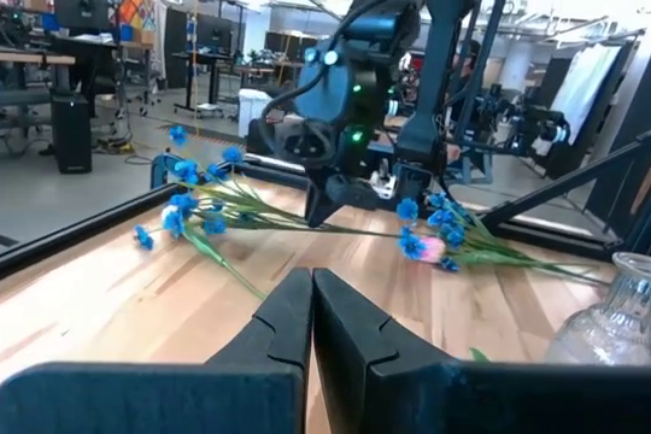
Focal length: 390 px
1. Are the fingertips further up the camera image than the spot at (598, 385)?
yes
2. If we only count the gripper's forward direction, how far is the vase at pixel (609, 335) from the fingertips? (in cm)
14.4
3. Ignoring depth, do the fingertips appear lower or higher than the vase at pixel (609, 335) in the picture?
higher
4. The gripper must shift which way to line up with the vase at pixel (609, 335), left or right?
right
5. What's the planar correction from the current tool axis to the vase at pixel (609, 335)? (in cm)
right 23.4, then down 12.3
